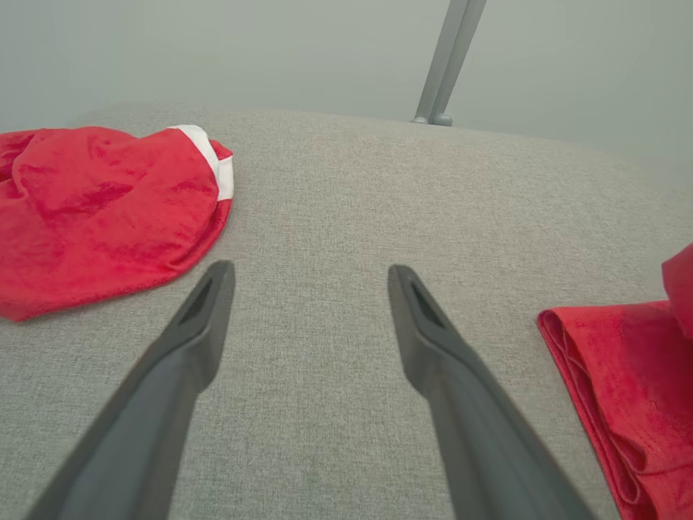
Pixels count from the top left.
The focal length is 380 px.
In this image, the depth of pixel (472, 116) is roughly 80.3 cm.
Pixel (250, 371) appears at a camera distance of 21.4 cm.
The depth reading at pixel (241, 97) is 67.5 cm.
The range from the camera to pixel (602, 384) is 23.6 cm.
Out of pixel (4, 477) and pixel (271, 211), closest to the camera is pixel (4, 477).
